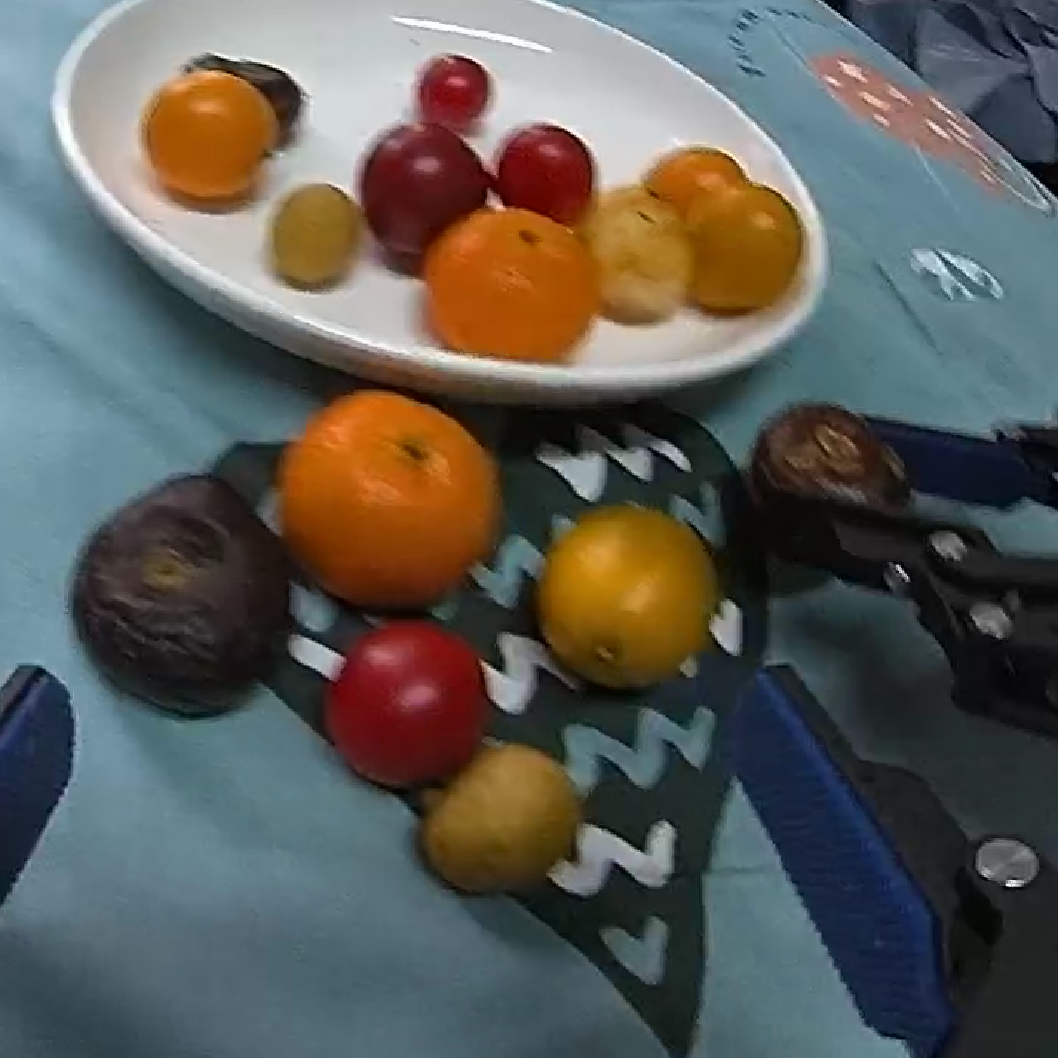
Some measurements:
Measured from the camera, the farther of the dark brown wrinkled fruit at pixel x=181, y=582 and the white plate at pixel x=355, y=33 is the white plate.
Edge to edge, the red tomato at pixel x=404, y=702 spans 0.029 m.
